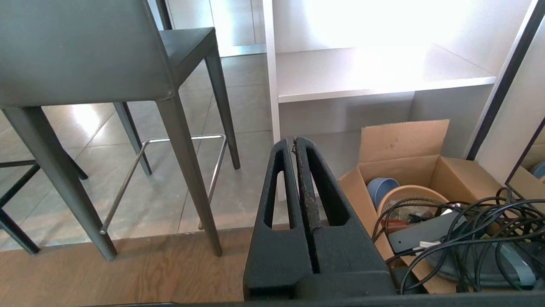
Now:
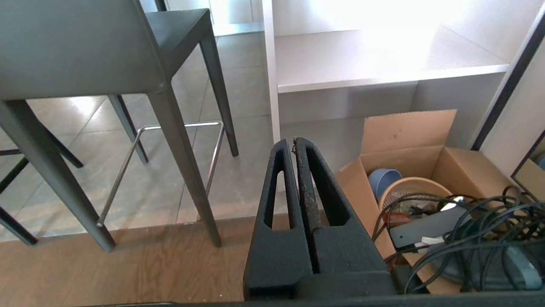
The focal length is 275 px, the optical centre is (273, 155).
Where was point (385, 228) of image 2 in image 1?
[383, 233]
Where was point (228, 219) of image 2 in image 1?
[229, 229]
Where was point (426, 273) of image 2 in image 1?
[422, 271]
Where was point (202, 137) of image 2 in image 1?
[205, 150]
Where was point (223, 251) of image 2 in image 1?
[224, 260]
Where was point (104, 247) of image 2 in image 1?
[106, 256]
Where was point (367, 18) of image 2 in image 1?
[363, 37]
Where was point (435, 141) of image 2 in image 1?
[431, 151]
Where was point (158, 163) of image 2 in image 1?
[161, 175]
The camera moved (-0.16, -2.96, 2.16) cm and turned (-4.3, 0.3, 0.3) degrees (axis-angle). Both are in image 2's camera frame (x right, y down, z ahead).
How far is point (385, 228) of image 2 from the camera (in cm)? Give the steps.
In image 1: (383, 233)
Lens distortion: small
With the camera's turn undone = (383, 233) rotated by (4.3, -0.3, -0.3) degrees = (380, 210)
Shift in y = 210 - 228 = -18 px
Pixels from centre = 210 - 155 = 55 px
Depth = (focal length * move down - pixels from centre * move ahead) / shift = (275 * (-2.96) - 55 * 2.16) / (-18) = (-814 - 118.8) / (-18) = -932.8 / (-18) = 51.8 cm
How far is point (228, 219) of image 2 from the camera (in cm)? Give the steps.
In image 1: (229, 229)
Lens distortion: small
With the camera's turn undone = (229, 229) rotated by (4.3, -0.3, -0.3) degrees = (229, 208)
Shift in y = 208 - 219 = -11 px
Pixels from centre = 208 - 155 = 53 px
Depth = (focal length * move down - pixels from centre * move ahead) / shift = (275 * (-2.96) - 53 * 2.16) / (-11) = (-814 - 114.48) / (-11) = -928.48 / (-11) = 84.4 cm
